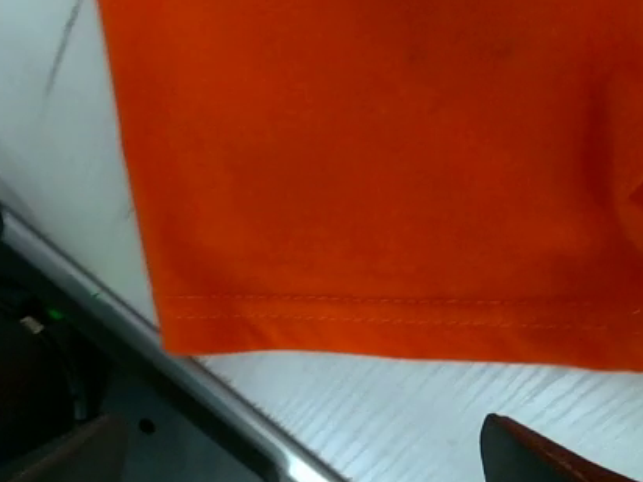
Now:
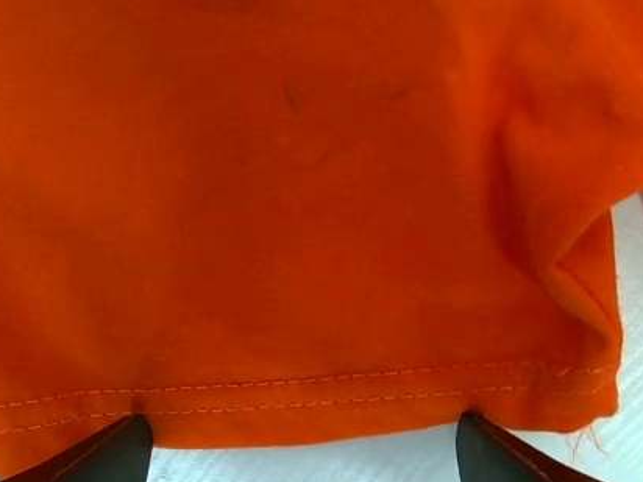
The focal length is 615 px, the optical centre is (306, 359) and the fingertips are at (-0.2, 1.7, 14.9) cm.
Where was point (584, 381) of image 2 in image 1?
out of view
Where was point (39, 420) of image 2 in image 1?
[197, 313]
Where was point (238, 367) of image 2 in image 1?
[353, 284]
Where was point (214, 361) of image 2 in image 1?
[335, 277]
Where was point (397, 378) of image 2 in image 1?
[488, 307]
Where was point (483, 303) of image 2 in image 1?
[567, 243]
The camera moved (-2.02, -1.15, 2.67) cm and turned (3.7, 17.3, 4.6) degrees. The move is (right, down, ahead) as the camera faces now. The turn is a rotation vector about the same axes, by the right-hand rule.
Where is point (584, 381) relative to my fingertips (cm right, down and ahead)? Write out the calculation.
Same point in image 1: out of view, so can't triangulate
Depth by eye ≈ 13.6 cm
Right of the camera = (x - centre x) × depth / focal length = (584 - 306) × 13.6 / 615 = 6.1 cm
Down from the camera = (y - centre y) × depth / focal length = (381 - 359) × 13.6 / 615 = 0.5 cm
From the fingertips = (right, down, depth) - fingertips = (6.1, 0.5, 13.6) - (-0.2, 1.7, 14.9) = (6.3, -1.2, -1.3) cm
Between the fingers? no
